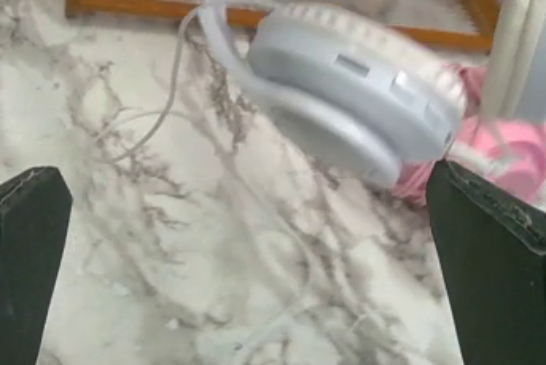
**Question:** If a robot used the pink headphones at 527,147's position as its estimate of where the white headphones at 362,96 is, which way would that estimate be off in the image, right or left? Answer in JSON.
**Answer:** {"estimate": "right"}

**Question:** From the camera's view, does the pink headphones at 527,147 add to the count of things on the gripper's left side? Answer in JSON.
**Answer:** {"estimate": "no"}

